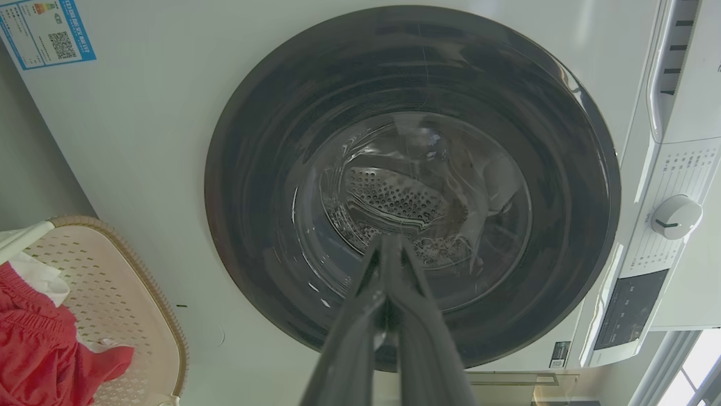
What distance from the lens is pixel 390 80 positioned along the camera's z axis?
0.357m

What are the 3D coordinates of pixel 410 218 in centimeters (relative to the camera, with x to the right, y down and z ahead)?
(7.0, 2.2, 46.8)

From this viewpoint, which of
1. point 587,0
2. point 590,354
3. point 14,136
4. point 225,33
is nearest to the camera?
point 587,0

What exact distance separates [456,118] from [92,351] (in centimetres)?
56.3

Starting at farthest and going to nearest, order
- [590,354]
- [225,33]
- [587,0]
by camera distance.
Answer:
[590,354] > [225,33] > [587,0]

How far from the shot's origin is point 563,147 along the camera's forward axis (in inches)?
13.31

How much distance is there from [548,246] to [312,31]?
1.150 feet

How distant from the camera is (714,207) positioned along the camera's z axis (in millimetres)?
437

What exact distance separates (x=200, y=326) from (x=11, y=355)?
24.7 cm

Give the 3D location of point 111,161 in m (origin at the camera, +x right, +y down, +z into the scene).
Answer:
(-0.321, -0.052, 0.458)

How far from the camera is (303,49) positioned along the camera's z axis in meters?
0.352

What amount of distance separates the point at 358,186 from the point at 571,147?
25.2 centimetres

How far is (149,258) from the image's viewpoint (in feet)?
1.694

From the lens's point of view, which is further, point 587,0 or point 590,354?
point 590,354

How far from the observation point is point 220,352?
0.591m

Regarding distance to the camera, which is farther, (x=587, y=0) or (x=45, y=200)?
(x=45, y=200)

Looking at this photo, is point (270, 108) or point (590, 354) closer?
point (270, 108)

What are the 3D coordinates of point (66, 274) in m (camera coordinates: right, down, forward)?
(-0.357, 0.086, 0.418)

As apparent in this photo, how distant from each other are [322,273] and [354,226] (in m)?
0.084

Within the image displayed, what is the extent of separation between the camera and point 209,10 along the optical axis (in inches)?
14.61

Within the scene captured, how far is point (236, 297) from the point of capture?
1.716ft

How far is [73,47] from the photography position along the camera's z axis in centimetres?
40.7

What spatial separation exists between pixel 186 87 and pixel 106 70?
98 mm
